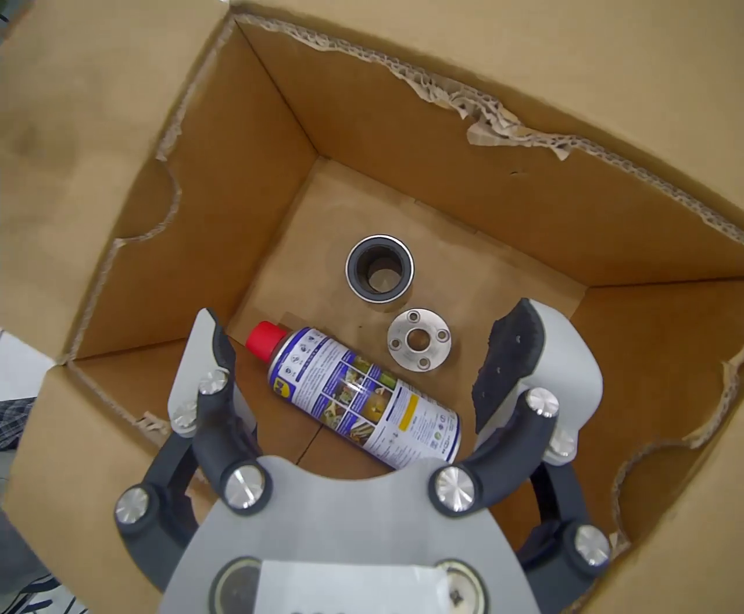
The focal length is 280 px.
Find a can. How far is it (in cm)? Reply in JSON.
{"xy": [344, 391], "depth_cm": 21.4}
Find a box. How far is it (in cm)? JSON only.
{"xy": [189, 156], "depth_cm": 16.0}
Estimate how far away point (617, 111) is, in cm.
10.0
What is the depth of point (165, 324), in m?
0.213
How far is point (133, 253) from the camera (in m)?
0.160
